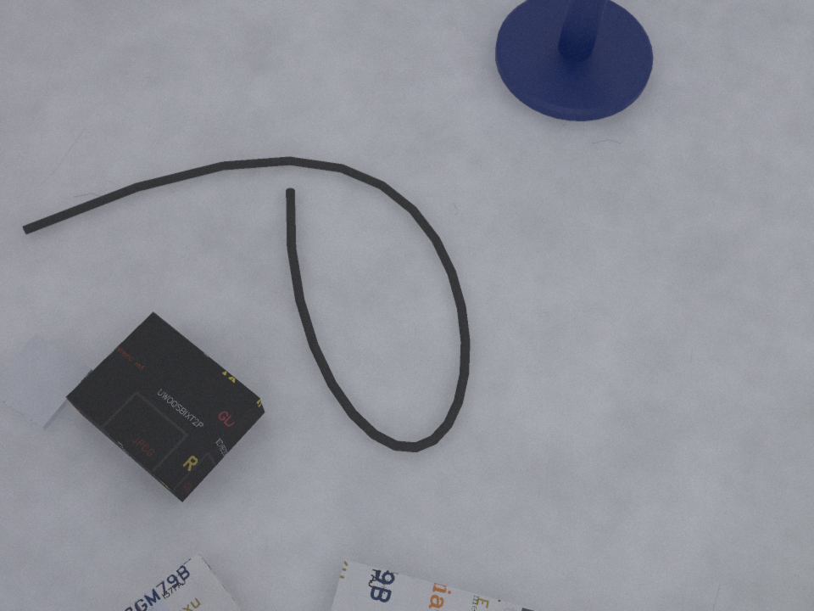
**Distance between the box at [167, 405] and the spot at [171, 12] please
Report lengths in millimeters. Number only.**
344

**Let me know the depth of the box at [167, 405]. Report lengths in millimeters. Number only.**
586

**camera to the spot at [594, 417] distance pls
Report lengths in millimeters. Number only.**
619

